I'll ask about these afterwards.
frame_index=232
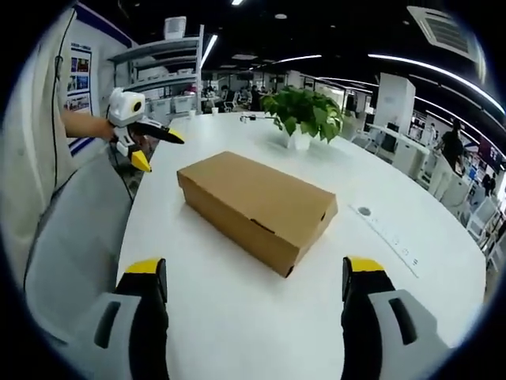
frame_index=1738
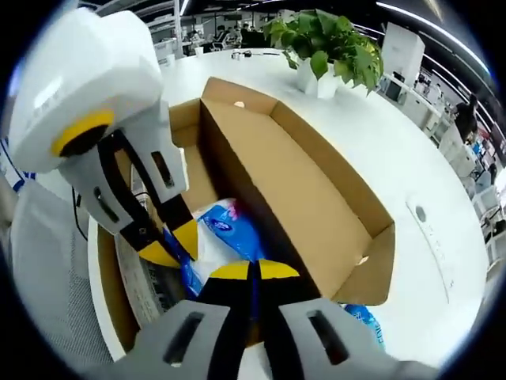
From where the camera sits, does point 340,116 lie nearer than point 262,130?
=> No.
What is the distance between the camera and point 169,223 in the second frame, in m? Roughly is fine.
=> 0.1 metres.
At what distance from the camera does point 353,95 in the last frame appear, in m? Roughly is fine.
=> 0.5 metres.
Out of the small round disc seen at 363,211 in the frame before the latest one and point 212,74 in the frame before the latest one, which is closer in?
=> The small round disc seen at 363,211 in the frame before the latest one.
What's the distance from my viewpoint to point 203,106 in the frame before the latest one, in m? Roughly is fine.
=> 5.0 metres.
